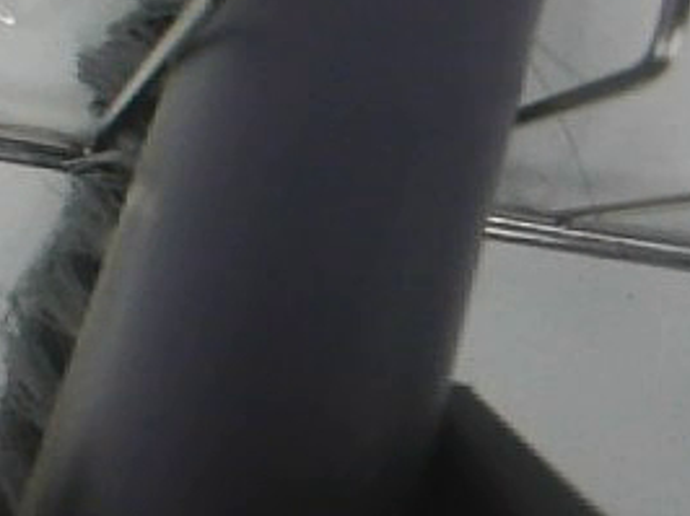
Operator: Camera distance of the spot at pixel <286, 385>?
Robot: Close to 0.102m.
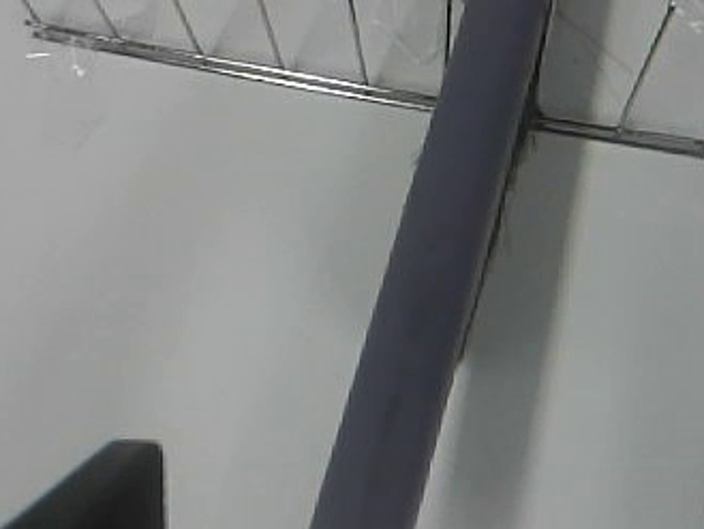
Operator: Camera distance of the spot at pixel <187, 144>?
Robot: Close to 0.460m.
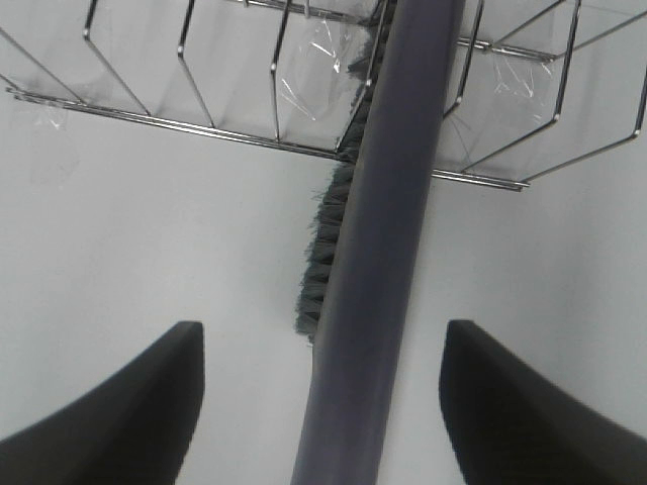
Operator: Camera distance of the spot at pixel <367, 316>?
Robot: Close to 0.183m.
